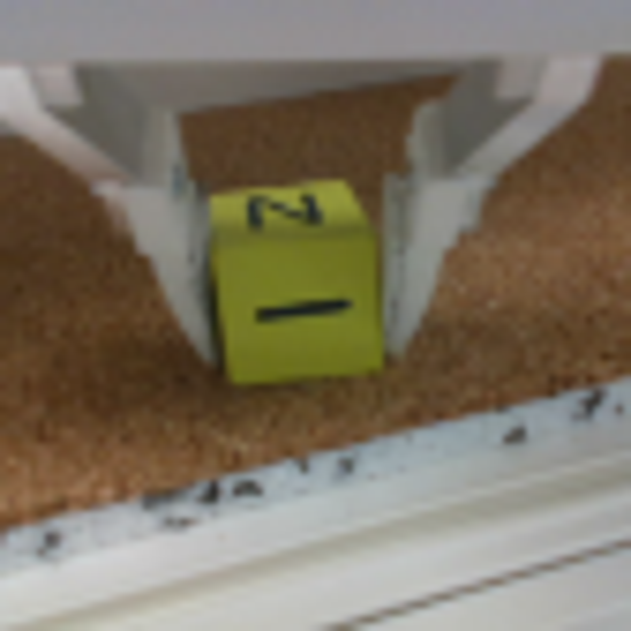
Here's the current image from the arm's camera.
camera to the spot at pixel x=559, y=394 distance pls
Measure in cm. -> 17.1 cm.
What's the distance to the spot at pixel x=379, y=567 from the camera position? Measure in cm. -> About 14.9 cm from the camera.
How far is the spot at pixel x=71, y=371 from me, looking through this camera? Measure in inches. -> The spot at pixel x=71, y=371 sits about 7.3 in away.
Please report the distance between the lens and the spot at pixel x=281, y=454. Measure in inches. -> It's 6.2 in away.
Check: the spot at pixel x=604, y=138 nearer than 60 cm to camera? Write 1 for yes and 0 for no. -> 1
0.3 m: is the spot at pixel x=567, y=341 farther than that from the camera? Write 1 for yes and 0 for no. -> 0
